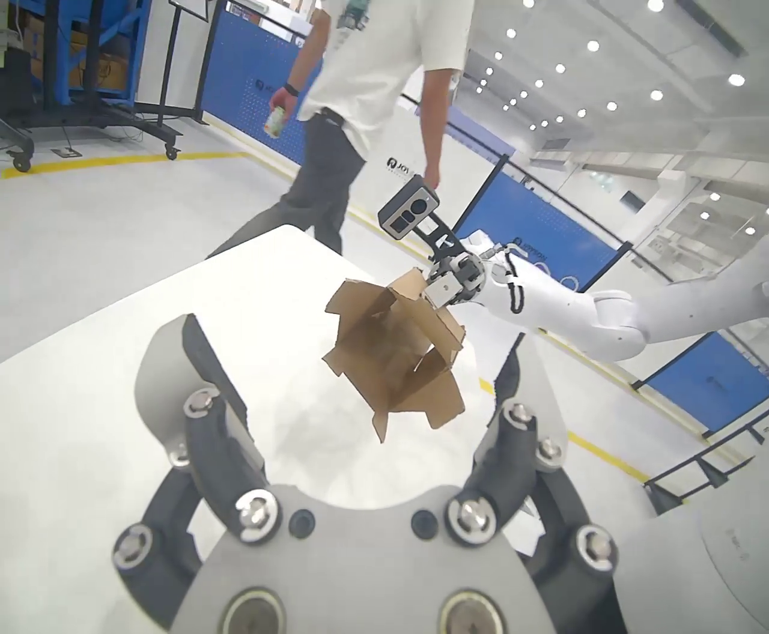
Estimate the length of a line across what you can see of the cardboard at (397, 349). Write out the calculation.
Physical span ≈ 13.0 cm
Endpoints: (349, 280), (447, 421)
Apparent span = sqrt((447 - 349)^2 + (421 - 280)^2) = 172 px
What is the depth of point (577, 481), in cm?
155.5
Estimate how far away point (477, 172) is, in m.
2.64
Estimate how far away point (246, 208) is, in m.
2.03
